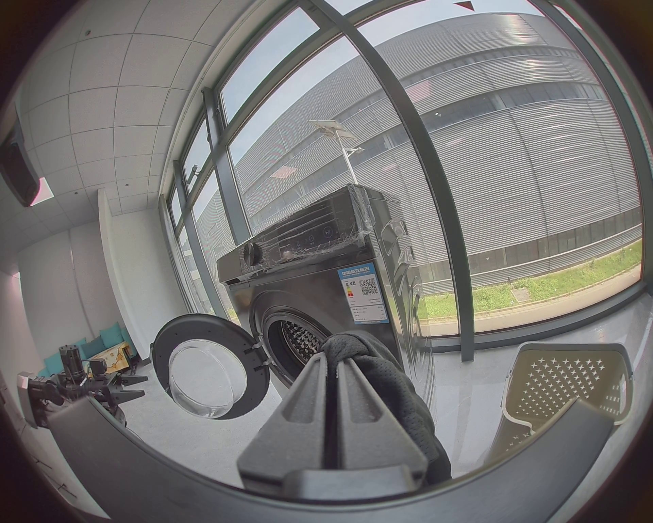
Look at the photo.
pixel x=232, y=232 distance from lens: 144 cm
more distant: pixel x=203, y=223 or pixel x=271, y=343: pixel x=203, y=223
distant one of pixel x=251, y=415, pixel x=178, y=271: pixel x=178, y=271
camera depth of pixel x=455, y=238: 60 cm
pixel x=334, y=122 distance to camera: 84 cm
dist pixel x=232, y=232 to pixel x=251, y=415: 138 cm
